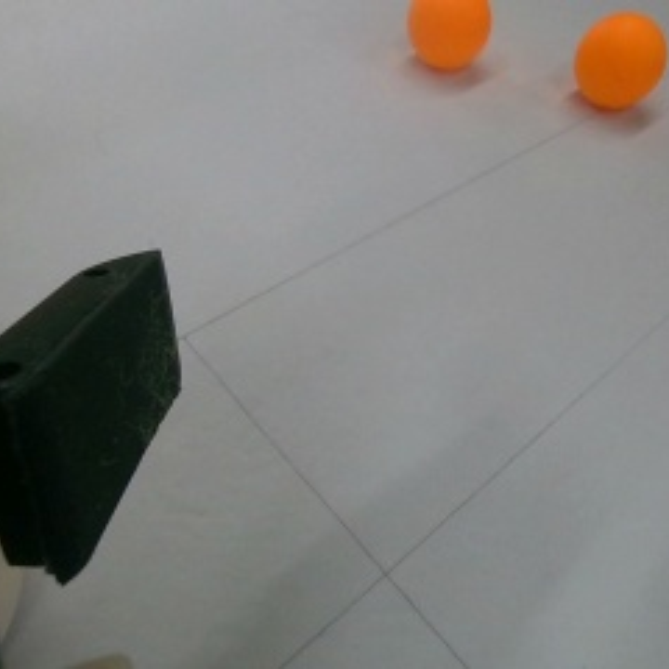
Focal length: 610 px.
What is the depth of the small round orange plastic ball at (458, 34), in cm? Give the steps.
Real size ≈ 3.6 cm
Endpoints: (411, 34), (489, 34)
Size in the image = 489 − 411 = 78 px
Distance = focal length × real size / size in the image = 610 × 3.6 / 78 = 28.2 cm
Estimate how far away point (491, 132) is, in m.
0.265
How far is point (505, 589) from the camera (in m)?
0.141
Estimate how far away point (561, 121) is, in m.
0.277
